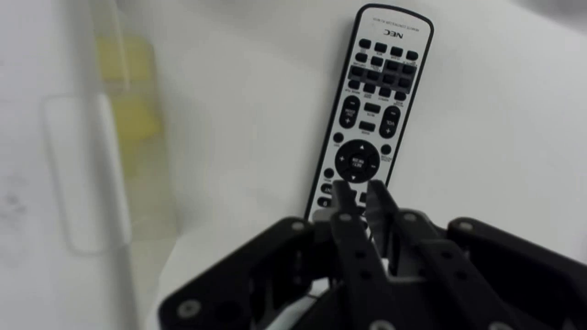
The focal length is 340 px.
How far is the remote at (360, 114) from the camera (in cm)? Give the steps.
Physical size ≈ 5.1 cm
Edge pixels: (333, 107), (405, 126)
Size in the image = √((405 − 333)² + (126 − 107)²) = 74 px
Depth = focal length × physical size ÷ size in the image = 340 × 5.1 ÷ 74 = 23.4 cm
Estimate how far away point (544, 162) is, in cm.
25.1
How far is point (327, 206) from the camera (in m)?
0.24
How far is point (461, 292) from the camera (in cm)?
8.1
